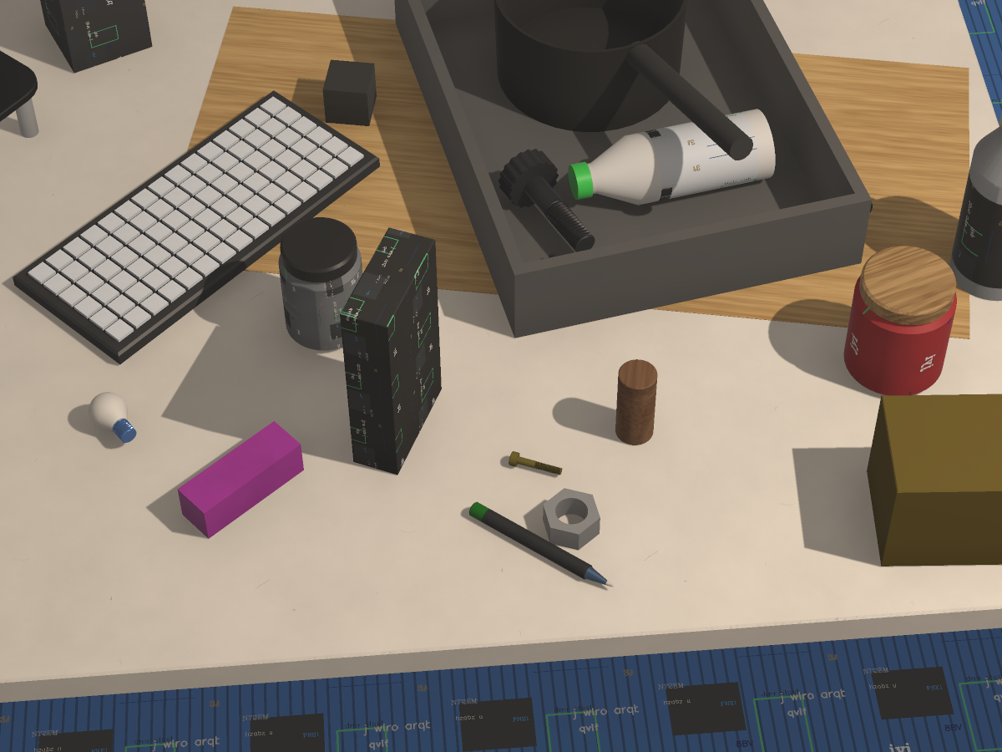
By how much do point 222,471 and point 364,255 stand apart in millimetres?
272

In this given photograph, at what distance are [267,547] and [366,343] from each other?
0.183 m

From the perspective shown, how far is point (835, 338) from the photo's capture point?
1808 millimetres

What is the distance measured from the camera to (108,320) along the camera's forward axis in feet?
5.916

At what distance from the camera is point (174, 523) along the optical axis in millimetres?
1693

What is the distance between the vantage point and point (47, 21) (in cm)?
204.6

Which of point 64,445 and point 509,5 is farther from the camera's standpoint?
point 509,5

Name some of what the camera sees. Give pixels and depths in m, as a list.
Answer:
- block (349, 93): 1.944 m
- bolt (536, 188): 1.871 m

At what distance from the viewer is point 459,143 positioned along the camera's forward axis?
6.124 ft

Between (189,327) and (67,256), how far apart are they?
12.5 centimetres

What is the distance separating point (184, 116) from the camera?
6.502 ft

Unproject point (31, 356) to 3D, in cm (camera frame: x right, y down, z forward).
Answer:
(-37.9, -1.6, 180.2)

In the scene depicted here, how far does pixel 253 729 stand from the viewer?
7.576 feet

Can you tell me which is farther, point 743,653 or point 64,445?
point 743,653

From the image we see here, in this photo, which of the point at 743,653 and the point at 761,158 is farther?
the point at 743,653

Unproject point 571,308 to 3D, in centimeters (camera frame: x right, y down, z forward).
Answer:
(5.7, -5.4, 180.3)

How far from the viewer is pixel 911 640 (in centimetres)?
237.4

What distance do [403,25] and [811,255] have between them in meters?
0.445
